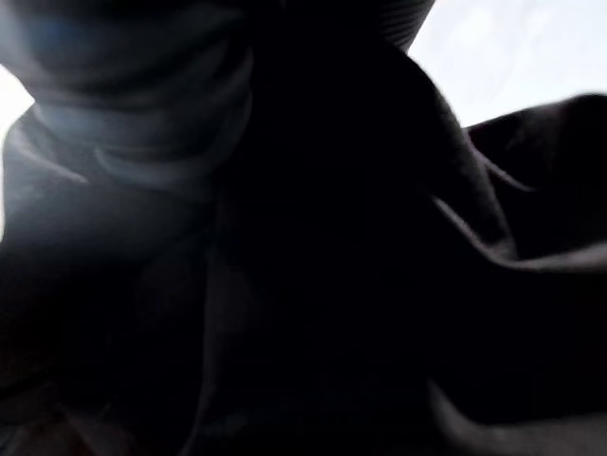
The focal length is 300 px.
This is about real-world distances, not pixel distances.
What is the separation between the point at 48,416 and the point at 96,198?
61mm

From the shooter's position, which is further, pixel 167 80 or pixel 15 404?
pixel 15 404

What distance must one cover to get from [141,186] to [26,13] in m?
0.032

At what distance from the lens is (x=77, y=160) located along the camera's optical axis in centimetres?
6.2

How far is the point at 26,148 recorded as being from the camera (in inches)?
2.40

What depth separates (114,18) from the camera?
38 millimetres

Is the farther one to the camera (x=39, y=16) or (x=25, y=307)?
(x=25, y=307)

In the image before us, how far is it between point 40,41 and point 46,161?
1.16 inches

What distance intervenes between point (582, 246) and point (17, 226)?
12.4 cm

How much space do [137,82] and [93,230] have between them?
1.38 inches

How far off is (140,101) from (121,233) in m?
0.030

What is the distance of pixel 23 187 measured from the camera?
2.44 inches

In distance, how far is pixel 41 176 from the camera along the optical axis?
6.2 cm

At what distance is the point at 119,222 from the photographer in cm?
6.6

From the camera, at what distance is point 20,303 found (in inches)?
2.56

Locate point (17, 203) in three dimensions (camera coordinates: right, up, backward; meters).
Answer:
(-0.056, 0.008, -0.062)

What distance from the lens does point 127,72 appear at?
0.143 feet

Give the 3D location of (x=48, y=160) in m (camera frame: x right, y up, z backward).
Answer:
(-0.049, 0.017, -0.062)

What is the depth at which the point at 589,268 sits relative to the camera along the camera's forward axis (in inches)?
1.87

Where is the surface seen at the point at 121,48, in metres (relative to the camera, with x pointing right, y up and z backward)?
(-0.023, 0.026, -0.041)
